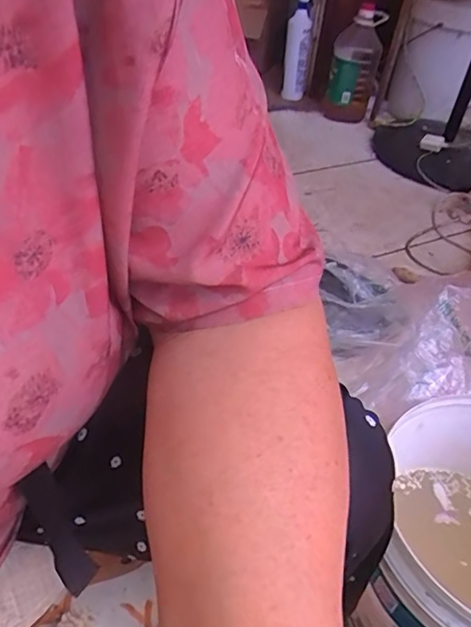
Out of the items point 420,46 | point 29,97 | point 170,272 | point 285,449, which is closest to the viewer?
point 29,97

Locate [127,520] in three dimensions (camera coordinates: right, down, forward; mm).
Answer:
(-69, 132, 337)

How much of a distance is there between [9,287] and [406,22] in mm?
1892

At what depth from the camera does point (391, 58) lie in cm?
175.7

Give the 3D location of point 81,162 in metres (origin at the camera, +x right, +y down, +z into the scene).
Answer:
(-0.056, -0.055, 0.190)

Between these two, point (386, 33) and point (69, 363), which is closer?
point (69, 363)

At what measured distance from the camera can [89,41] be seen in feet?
0.567

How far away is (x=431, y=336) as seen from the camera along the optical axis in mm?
679

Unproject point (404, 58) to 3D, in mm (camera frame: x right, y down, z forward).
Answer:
(552, -837, 1716)

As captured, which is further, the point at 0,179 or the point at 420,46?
the point at 420,46

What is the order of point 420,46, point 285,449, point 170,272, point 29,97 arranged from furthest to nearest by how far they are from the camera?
point 420,46 → point 170,272 → point 285,449 → point 29,97

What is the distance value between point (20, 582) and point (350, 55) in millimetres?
1727

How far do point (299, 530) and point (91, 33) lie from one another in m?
0.186

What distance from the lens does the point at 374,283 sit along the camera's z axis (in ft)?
3.345

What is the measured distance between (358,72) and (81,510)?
5.652 feet

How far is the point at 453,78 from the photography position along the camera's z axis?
1.555 m

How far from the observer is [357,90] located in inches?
71.49

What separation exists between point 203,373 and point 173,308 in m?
0.035

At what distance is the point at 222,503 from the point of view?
194mm

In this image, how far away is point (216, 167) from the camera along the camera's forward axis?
0.696ft

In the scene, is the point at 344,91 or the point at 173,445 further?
the point at 344,91

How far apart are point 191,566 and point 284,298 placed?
117mm

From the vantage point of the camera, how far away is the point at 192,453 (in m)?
0.207
